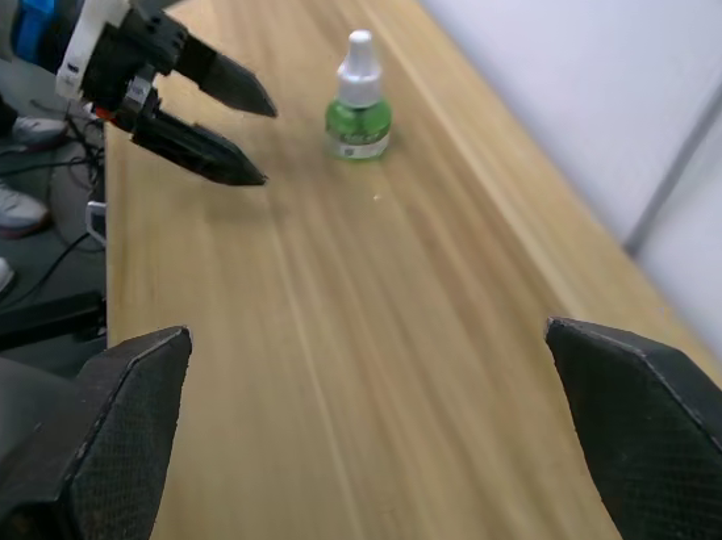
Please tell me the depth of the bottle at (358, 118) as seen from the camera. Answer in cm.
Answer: Roughly 32.8 cm from the viewpoint.
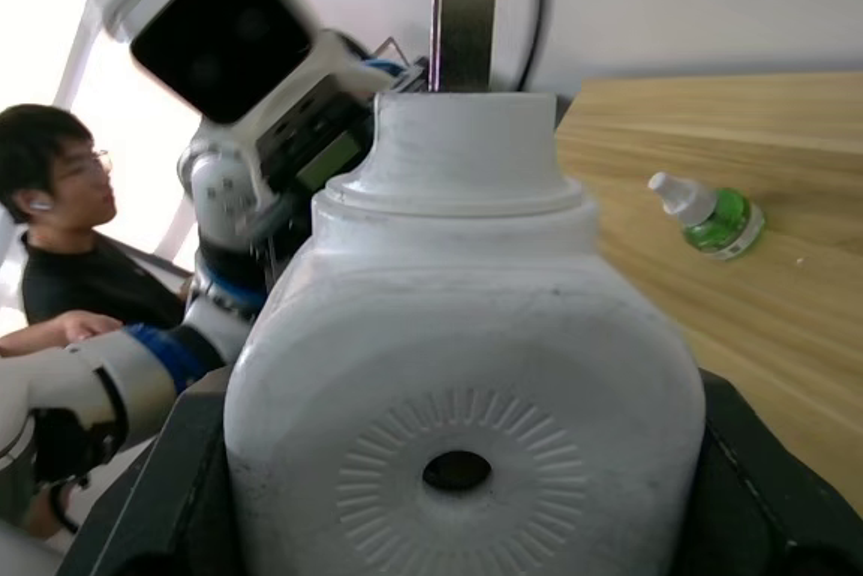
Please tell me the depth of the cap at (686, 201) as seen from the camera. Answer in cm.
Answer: Roughly 38.3 cm from the viewpoint.
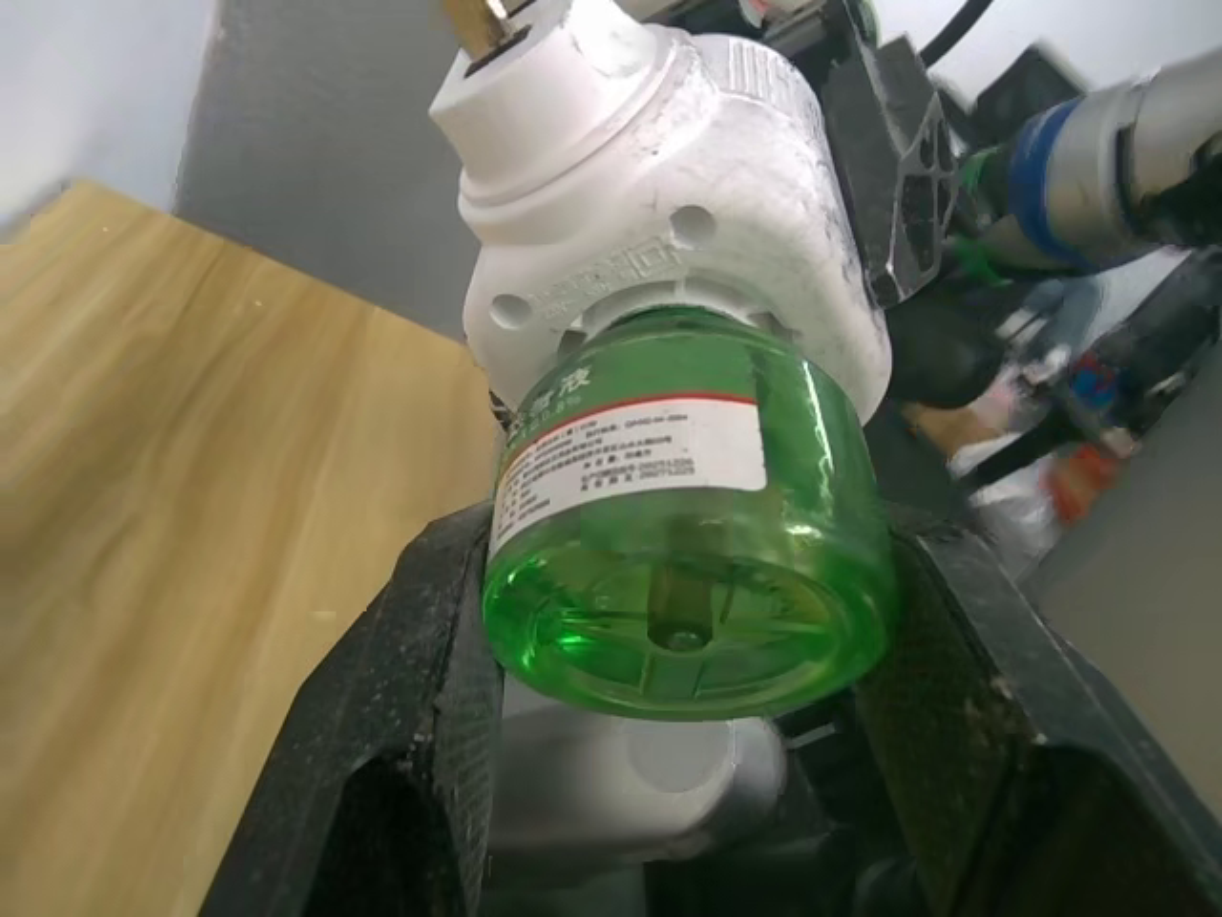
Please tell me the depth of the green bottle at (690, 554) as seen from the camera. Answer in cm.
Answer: Roughly 6.4 cm from the viewpoint.
